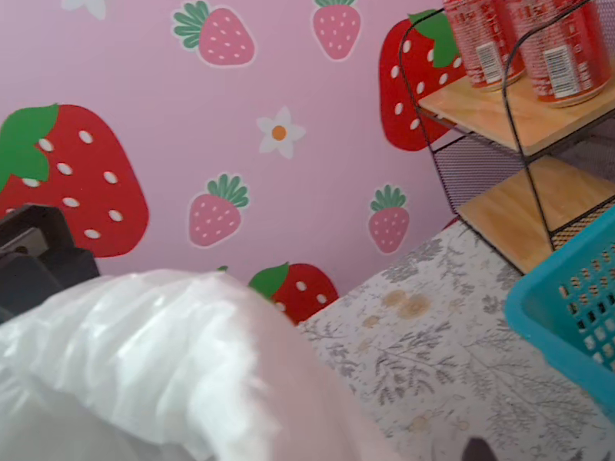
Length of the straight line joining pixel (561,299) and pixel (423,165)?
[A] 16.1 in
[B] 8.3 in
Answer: A
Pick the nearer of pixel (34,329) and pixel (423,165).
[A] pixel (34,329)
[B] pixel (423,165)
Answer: A
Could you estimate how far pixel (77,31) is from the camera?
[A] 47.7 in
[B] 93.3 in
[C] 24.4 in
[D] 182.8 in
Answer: C
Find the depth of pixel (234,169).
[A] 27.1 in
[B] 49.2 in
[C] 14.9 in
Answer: A
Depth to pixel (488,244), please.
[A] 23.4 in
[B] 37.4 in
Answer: A
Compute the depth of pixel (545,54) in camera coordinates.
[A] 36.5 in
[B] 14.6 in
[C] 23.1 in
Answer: B
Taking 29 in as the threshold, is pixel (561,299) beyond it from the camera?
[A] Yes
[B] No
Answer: B
